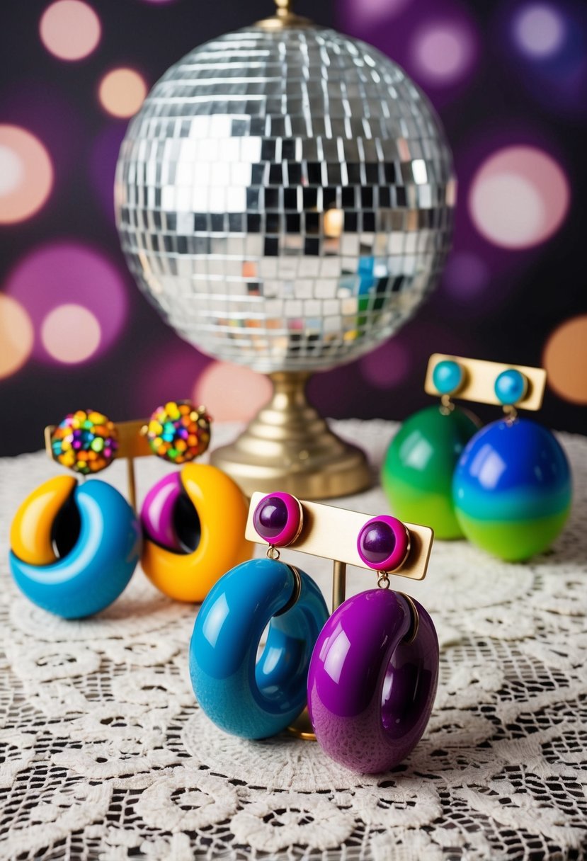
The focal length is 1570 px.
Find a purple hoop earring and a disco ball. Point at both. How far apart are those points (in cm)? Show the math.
Purple hoop earring: at (375, 665), depth ≈ 37.8 cm
Disco ball: at (286, 197), depth ≈ 54.0 cm
Gap across the image ≈ 13.8 cm
Depth gap = 54.0 - 37.8 = 16.2 cm
Straight-line distance = √(gap across the image² + depth gap²) = √(13.8² + 16.2²) = 21.3 cm
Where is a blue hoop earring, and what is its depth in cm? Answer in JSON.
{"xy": [241, 634], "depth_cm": 38.9}
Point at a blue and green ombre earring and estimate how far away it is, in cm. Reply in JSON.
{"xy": [513, 479], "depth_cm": 51.4}
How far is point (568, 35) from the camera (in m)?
0.710
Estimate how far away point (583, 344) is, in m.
0.753
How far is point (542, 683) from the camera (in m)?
0.444
